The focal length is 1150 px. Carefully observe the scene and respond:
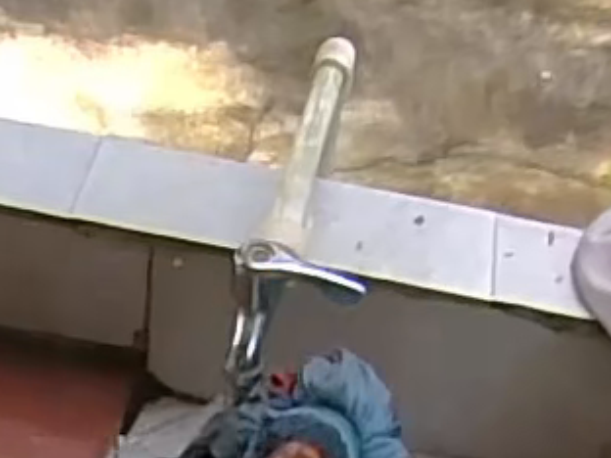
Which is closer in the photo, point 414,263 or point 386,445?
point 386,445

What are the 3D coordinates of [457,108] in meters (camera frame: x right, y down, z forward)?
(0.320, -0.252, 2.477)

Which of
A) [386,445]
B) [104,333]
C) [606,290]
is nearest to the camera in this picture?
[386,445]

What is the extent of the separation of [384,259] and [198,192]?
14.1 centimetres

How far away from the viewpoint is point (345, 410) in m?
0.584

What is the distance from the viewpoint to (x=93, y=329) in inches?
34.14

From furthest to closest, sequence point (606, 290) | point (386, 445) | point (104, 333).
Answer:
1. point (104, 333)
2. point (606, 290)
3. point (386, 445)

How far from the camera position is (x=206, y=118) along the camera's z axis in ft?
7.350

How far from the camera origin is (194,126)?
2236 mm

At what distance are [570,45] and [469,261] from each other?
6.241ft

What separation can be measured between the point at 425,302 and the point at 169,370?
21.4 centimetres

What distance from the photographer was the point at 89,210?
799 mm

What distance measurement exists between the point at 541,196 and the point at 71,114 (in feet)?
2.987

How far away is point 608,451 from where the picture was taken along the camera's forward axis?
0.867 meters

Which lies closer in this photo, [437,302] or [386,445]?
[386,445]

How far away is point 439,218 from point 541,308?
101mm

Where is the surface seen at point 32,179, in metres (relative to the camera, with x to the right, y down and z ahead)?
(-0.195, -0.036, 0.814)

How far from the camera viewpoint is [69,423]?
2.709 feet

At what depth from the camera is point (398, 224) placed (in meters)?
0.826

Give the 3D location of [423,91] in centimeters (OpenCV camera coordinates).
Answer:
(25.2, -29.3, 250.0)

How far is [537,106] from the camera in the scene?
239.9 cm

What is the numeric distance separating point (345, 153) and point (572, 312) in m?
1.551

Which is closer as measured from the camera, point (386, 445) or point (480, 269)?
point (386, 445)
